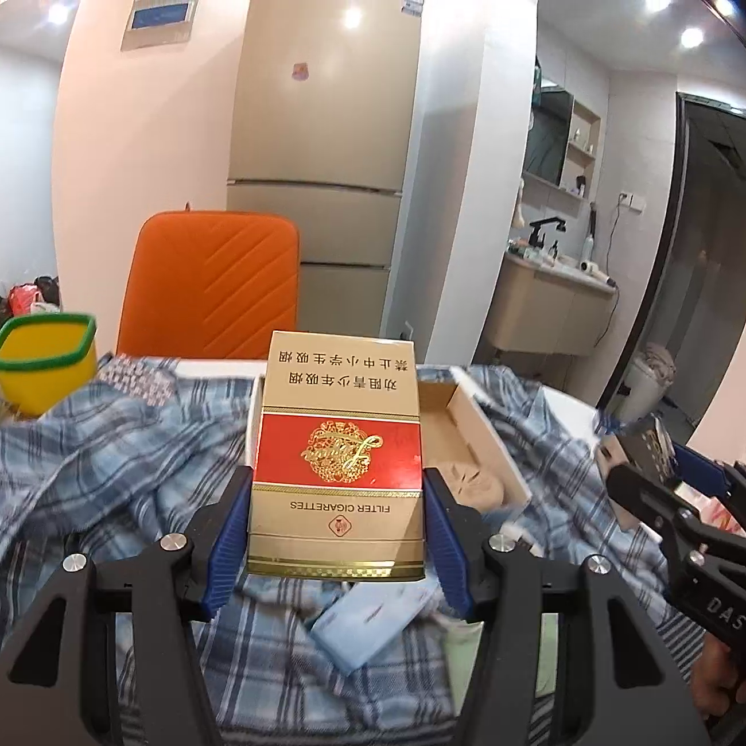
Would you mind estimating how wide the box at x=336, y=482 is? In centimetres, please. Format: JSON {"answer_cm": 5.1}
For this photo, is the yellow bin at x=30, y=374 or the box at x=336, y=482 closer to the camera? Format: JSON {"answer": "box"}
